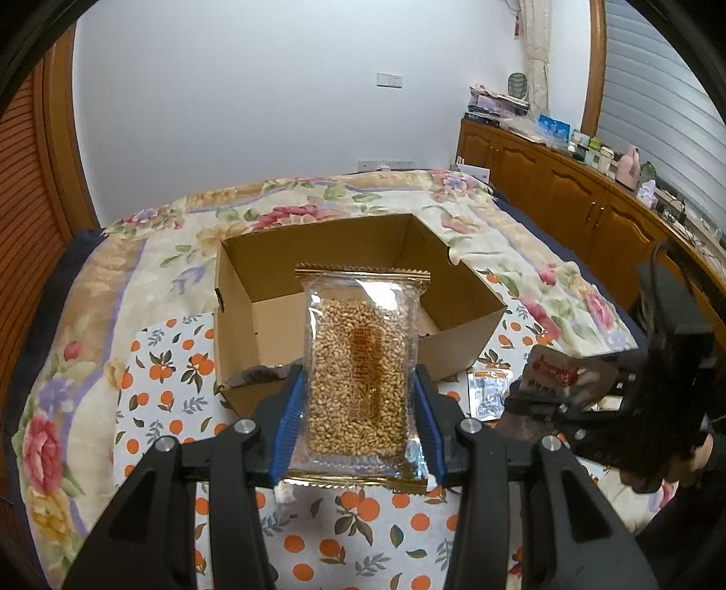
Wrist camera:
[request] Depth to the point at 235,401, please. (in centimetres)
[reply] Maybe 21.5 cm.
[request] how far is it the point at 533,117 to the point at 521,471
(in centimetres)
[reply] They're about 208.3 cm apart.
[request] What depth does the camera see the point at 245,272 at? (in centimetres)
[reply] Depth: 39.7 cm.
[request] Can you tell how far the point at 276,139 is from the camera? (in centimetres)
[reply] Estimated at 140.2 cm.
[request] Let me know the depth of the point at 533,117. (in centimetres)
[reply] The point at 533,117 sits about 128.1 cm away.
